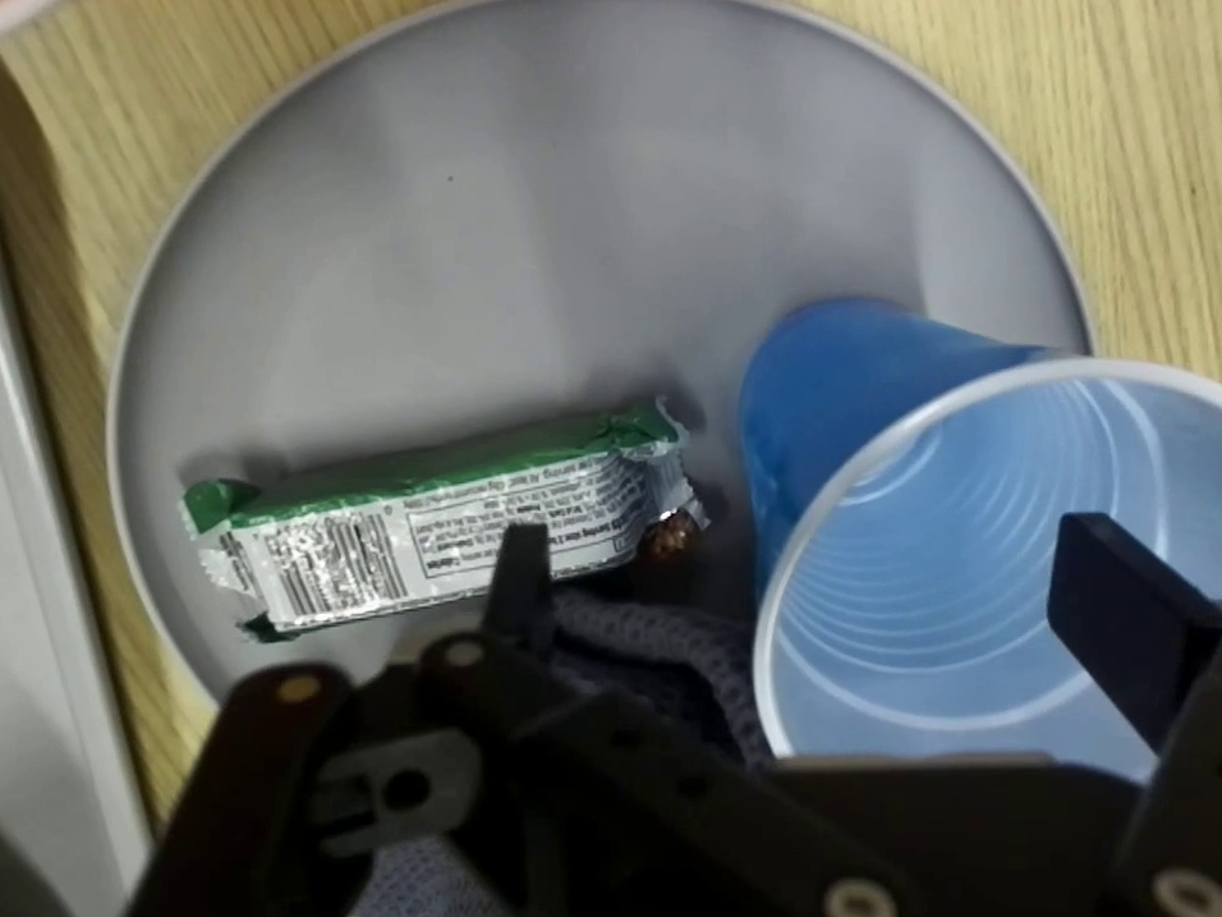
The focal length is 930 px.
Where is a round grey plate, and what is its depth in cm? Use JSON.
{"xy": [508, 232], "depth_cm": 23.6}
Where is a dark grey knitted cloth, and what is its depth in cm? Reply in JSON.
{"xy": [666, 654], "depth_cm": 21.8}
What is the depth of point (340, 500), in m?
0.240
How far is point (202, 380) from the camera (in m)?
0.243
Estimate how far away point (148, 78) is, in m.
0.220
